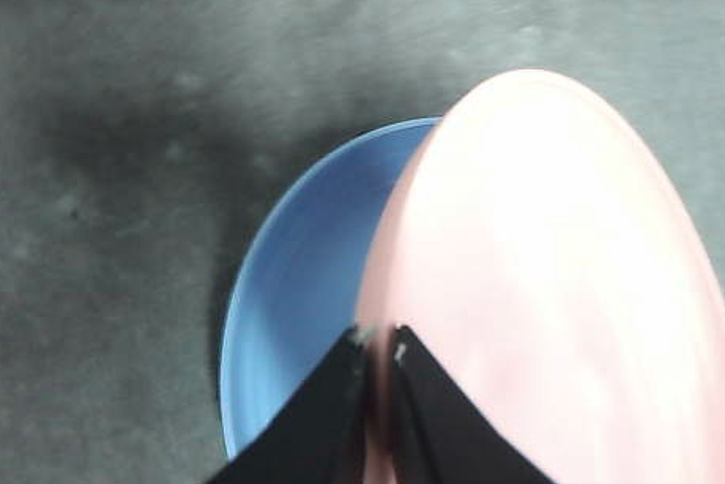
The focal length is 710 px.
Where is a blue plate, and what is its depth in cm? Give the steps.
Position in the image: (297, 305)
Edges: (227, 456), (364, 134)
Apparent size = sqrt((364 - 227)^2 + (456 - 134)^2) = 350 px
Real size: about 12.2 cm
Depth = focal length * real size / apparent size = 710 * 12.2 / 350 = 24.7 cm
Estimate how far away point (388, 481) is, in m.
0.110
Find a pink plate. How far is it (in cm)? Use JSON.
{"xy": [557, 305], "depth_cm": 18.8}
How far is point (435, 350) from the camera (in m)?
0.136
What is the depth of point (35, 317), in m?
0.243
